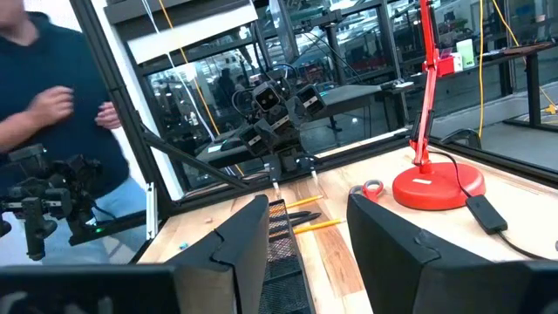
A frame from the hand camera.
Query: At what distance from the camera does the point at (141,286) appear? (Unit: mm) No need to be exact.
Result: 34
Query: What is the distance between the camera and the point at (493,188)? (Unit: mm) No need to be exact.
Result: 462
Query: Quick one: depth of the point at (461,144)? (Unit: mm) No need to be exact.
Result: 638
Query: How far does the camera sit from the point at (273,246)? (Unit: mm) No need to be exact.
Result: 486
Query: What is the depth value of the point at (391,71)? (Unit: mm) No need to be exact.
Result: 3680
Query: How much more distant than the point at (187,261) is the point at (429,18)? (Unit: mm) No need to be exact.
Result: 477
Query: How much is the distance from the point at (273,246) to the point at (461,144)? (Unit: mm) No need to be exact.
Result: 483
